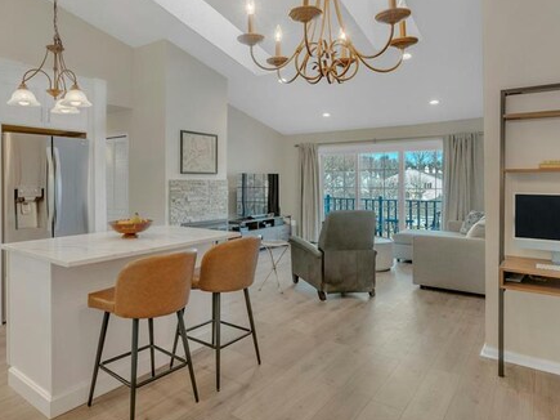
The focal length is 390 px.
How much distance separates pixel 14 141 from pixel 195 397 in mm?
2762

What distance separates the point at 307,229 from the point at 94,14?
18.3 ft

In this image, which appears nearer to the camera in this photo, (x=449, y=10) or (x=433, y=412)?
(x=433, y=412)

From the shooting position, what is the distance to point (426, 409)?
2.35 meters

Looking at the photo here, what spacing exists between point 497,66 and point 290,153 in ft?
18.6

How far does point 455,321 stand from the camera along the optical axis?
379cm

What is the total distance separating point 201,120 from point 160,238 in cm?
319

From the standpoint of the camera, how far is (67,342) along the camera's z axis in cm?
211

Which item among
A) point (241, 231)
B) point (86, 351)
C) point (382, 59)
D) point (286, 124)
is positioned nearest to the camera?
point (86, 351)

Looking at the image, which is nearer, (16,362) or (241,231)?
(16,362)

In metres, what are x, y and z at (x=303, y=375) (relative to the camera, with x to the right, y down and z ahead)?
(0.13, 1.08, 2.65)

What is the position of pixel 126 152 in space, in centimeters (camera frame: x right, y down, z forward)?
(-220, -82, 525)

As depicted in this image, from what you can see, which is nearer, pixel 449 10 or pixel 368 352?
pixel 368 352

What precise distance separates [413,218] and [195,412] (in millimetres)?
6195

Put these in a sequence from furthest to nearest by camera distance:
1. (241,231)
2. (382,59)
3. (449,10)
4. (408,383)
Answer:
1. (241,231)
2. (382,59)
3. (449,10)
4. (408,383)

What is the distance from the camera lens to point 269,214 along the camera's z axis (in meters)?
7.49

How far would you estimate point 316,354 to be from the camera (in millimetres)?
2964

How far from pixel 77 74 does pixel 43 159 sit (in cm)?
140

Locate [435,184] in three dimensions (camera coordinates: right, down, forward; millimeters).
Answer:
(2699, -466, 7223)

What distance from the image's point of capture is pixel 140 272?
188 cm

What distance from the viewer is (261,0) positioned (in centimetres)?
383

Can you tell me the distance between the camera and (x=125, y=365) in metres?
2.45

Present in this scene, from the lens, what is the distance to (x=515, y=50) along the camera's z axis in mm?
2856
